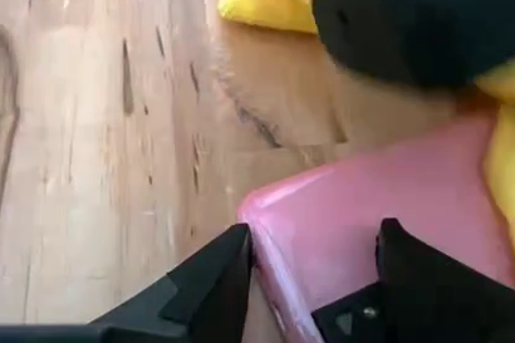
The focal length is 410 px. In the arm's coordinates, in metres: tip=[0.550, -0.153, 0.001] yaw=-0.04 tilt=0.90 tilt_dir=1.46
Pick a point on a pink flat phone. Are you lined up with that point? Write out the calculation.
Pink flat phone: pixel (388, 210)
Going straight down, the gripper lands at: (315, 244)
Error right in the image ≈ 0.020 m
Error up in the image ≈ 0.008 m
Image right, in the arm's axes = (cos(yaw), sin(yaw)) = (cos(-0.04), sin(-0.04)) = (0.999, -0.040)
Image up, in the arm's axes = (-sin(yaw), cos(yaw)) = (0.040, 0.999)
Move = error right × image right + error up × image up = 0.020 × (0.999, -0.040) + 0.008 × (0.040, 0.999) = (0.020, 0.007) m
Goal = tip + move = (0.550, -0.153) + (0.020, 0.007) = (0.570, -0.146) m
Length of the move = √(0.020² + 0.007²) = 0.021 m
Lined up (within 0.02 m)? 0.021 ≥ 0.02, so no
